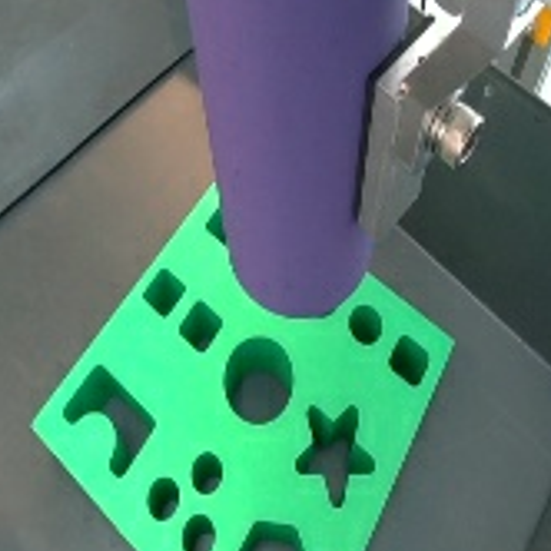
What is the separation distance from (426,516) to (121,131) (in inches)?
16.12

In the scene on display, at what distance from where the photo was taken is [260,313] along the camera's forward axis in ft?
1.370

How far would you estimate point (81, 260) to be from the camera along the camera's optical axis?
492 mm

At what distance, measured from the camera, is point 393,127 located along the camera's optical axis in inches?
4.47

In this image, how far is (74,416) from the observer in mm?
401

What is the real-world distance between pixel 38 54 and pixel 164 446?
1.100 feet

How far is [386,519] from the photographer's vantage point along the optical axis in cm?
40.7

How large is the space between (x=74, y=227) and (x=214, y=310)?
0.180 meters

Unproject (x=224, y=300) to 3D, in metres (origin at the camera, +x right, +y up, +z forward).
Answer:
(-0.041, -0.015, 0.422)

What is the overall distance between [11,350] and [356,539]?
31.4 cm

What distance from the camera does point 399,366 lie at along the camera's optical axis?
1.456 feet

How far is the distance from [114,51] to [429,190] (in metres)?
0.350

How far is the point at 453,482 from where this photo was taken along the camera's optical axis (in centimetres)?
41.7

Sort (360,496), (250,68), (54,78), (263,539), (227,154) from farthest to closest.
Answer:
(54,78)
(263,539)
(360,496)
(227,154)
(250,68)

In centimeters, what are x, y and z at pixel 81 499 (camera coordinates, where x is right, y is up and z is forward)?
(-15.0, -13.0, 41.1)

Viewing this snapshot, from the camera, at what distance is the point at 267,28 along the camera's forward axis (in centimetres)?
10.1

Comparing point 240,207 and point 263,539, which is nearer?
point 240,207

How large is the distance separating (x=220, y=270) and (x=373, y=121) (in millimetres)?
322

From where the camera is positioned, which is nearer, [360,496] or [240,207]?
[240,207]

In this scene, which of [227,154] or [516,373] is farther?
[516,373]

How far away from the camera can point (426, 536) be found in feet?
1.319

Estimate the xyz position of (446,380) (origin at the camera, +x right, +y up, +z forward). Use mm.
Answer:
(148, -68, 450)

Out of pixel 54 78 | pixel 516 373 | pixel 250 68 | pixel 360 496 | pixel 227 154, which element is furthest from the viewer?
pixel 54 78
